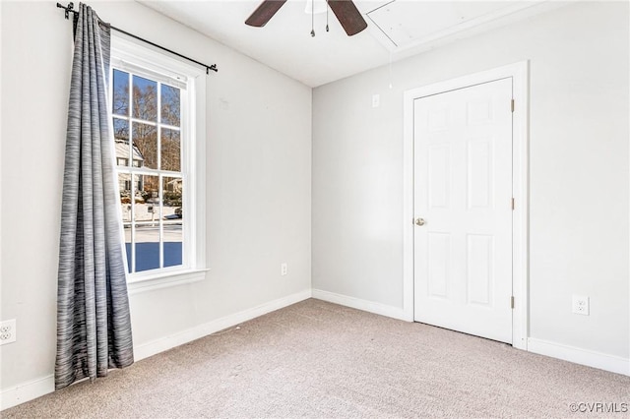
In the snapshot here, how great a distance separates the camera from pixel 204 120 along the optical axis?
2.73 m

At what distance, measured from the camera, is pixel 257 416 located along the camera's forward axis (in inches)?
68.1

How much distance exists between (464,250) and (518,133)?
1019mm

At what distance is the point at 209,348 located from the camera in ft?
8.27

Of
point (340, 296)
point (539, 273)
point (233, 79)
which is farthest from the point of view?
point (340, 296)

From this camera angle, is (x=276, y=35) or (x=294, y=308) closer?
(x=276, y=35)

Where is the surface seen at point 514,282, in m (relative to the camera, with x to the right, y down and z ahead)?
(1.55, 0.57, 2.55)

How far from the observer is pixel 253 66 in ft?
10.4

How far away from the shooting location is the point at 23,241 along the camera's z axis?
6.03 feet

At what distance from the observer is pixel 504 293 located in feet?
8.54

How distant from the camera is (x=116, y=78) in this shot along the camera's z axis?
7.72 feet

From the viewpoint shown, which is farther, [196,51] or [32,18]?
[196,51]

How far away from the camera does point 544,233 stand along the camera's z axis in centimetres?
241

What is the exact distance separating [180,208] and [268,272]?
1139mm

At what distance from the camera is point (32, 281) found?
1.87 metres

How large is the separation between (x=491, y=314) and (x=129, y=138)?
123 inches

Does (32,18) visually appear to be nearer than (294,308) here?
Yes

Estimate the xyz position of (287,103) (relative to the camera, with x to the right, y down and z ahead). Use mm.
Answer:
(-296, -1156, 3580)

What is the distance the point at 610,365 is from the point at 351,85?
3163mm

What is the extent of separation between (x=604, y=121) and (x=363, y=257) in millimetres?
2206

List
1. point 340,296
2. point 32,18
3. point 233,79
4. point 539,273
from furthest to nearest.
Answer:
point 340,296, point 233,79, point 539,273, point 32,18

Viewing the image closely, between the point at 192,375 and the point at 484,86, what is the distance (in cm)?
307

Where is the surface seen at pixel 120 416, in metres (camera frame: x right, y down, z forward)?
(-1.02, 1.09, 1.72)
